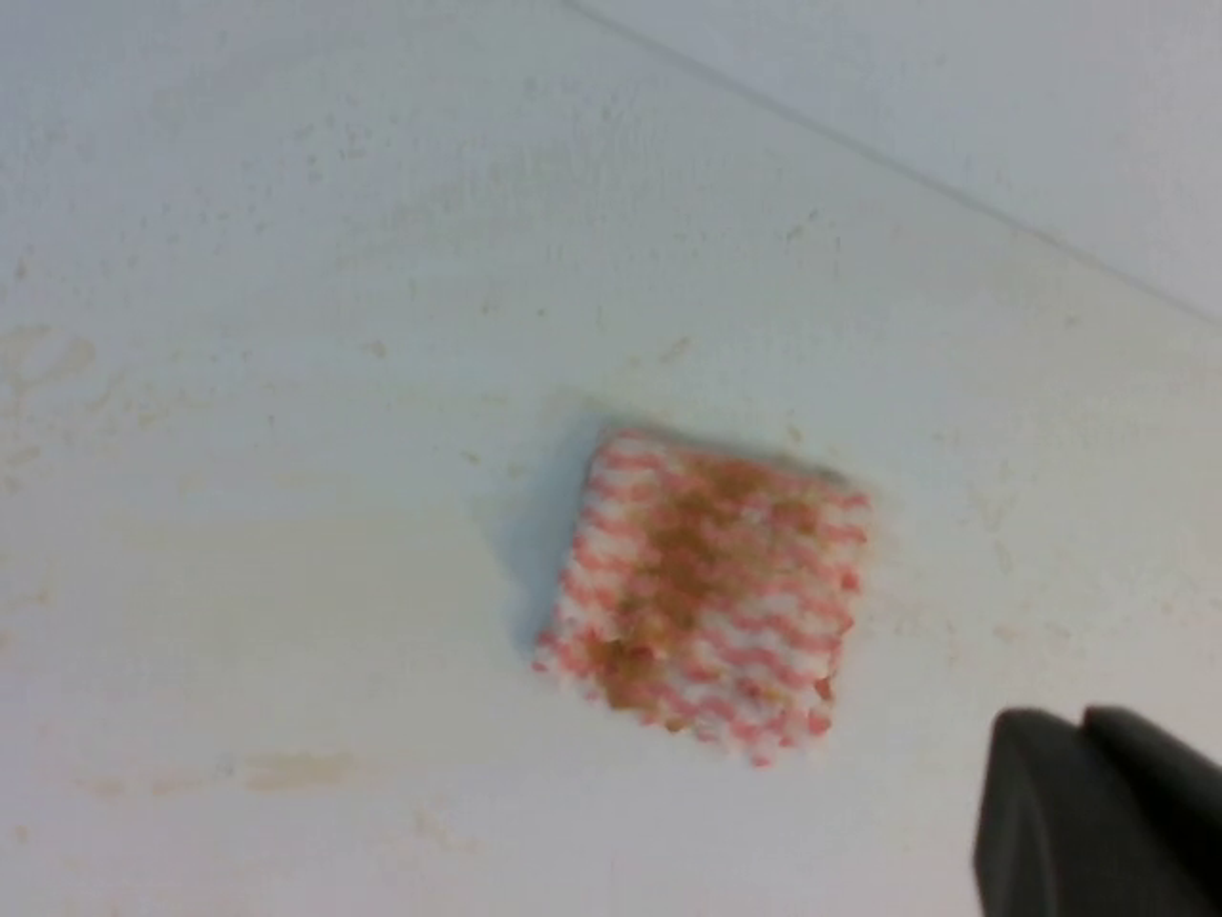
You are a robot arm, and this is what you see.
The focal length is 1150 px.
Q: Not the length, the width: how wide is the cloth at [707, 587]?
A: I'd estimate 11.0 cm.
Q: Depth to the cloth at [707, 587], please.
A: 43.7 cm, roughly.
